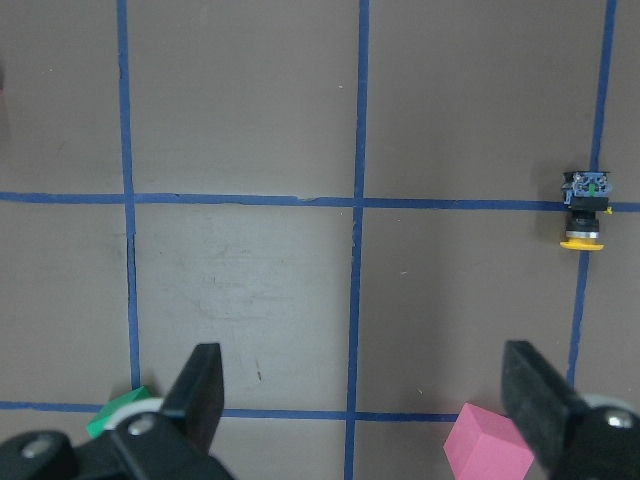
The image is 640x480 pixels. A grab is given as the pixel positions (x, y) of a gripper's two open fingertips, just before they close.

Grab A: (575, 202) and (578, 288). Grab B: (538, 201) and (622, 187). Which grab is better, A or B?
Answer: B

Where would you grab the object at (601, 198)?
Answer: [[570, 252], [589, 164]]

